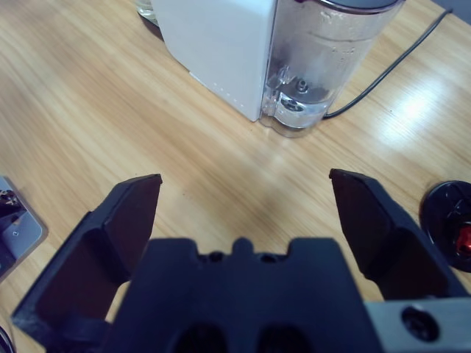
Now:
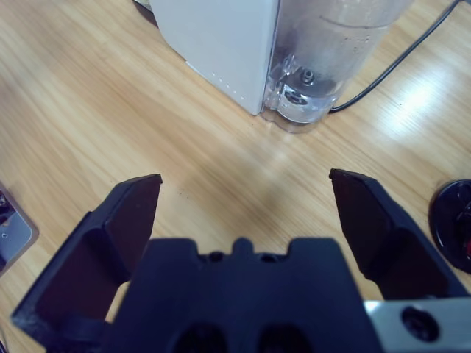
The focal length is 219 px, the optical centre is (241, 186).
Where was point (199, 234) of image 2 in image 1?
[202, 234]
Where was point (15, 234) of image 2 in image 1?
[25, 232]
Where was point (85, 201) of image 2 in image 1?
[93, 202]
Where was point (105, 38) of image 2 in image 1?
[114, 50]
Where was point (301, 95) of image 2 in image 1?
[297, 103]
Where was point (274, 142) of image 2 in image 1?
[272, 146]
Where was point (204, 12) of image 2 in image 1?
[207, 27]
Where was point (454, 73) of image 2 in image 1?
[442, 82]
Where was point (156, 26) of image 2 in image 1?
[161, 40]
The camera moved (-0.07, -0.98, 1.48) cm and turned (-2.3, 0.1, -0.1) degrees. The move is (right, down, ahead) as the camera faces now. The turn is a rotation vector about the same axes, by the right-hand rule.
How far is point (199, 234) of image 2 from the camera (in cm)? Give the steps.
In image 1: (202, 234)
Lens distortion: small
Without the rotation = (202, 234) rotated by (2.3, -0.1, 0.1) degrees = (202, 225)
Disparity in y = 225 - 234 = -9 px, too small to triangulate
Depth: about 24.1 cm
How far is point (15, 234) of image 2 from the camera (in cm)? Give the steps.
In image 1: (25, 232)
Lens distortion: too large to triangulate
Depth: about 22.8 cm
